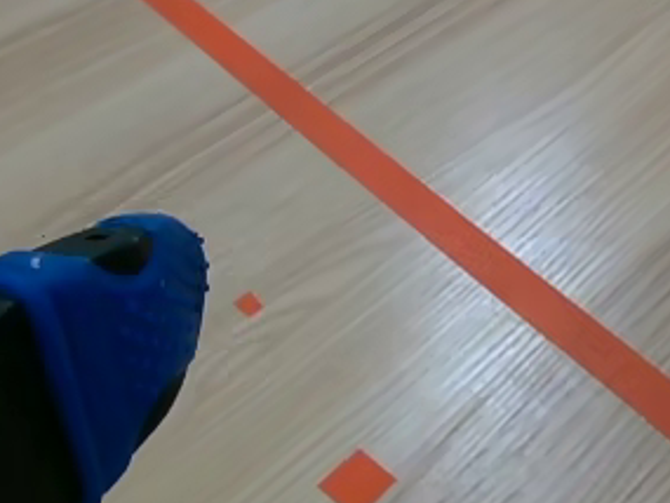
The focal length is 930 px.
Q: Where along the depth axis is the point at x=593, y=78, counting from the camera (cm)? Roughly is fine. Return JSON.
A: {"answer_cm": 44}
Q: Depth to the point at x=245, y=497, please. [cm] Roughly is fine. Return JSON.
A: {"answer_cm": 34}
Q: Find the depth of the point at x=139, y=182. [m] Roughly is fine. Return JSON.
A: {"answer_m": 0.43}
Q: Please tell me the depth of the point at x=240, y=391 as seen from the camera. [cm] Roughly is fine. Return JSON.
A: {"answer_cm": 36}
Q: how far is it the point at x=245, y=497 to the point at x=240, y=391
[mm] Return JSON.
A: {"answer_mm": 42}
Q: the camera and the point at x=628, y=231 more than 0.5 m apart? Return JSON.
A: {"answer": false}
